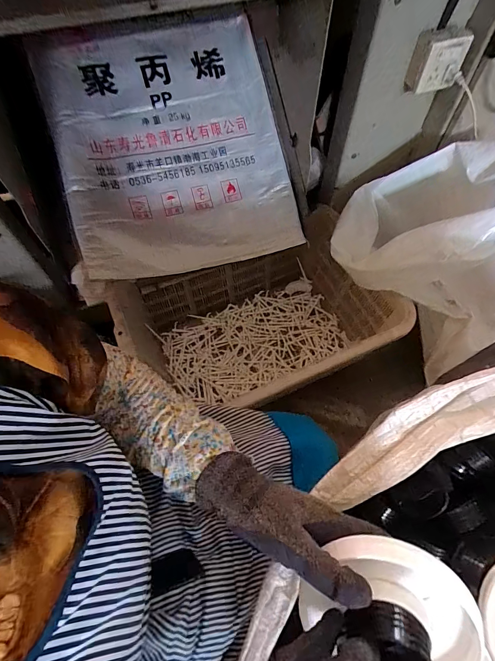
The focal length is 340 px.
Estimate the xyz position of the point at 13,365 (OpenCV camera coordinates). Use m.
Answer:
(-0.155, 0.023, 0.225)

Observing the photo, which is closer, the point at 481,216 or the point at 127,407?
the point at 127,407

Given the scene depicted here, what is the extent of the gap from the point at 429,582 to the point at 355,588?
60mm

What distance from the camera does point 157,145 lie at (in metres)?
0.846

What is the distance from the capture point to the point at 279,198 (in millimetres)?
881

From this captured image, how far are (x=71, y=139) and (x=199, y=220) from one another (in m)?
0.352

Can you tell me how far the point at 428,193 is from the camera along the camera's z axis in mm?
758

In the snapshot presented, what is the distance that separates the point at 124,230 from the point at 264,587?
774 millimetres

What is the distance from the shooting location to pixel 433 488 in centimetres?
37.2

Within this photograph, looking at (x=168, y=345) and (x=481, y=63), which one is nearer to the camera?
(x=481, y=63)

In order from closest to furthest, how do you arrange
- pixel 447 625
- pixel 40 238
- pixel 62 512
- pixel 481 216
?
pixel 62 512, pixel 447 625, pixel 481 216, pixel 40 238

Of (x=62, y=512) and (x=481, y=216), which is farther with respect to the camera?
(x=481, y=216)

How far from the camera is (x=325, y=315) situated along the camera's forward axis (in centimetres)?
104.3

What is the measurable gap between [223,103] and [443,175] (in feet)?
1.798

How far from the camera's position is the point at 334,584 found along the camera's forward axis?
24.3 cm

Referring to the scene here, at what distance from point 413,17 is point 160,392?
2.431 ft

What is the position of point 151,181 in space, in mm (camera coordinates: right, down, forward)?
(-240, -373, 853)

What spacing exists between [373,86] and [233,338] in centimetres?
68.4

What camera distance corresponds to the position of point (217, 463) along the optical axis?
31.2 cm

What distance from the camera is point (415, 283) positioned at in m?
0.713

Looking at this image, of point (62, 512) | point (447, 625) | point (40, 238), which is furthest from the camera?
point (40, 238)

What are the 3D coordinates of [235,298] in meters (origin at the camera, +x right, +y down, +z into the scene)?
(-0.038, -0.098, 1.049)

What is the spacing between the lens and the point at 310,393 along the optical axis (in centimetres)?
96.3
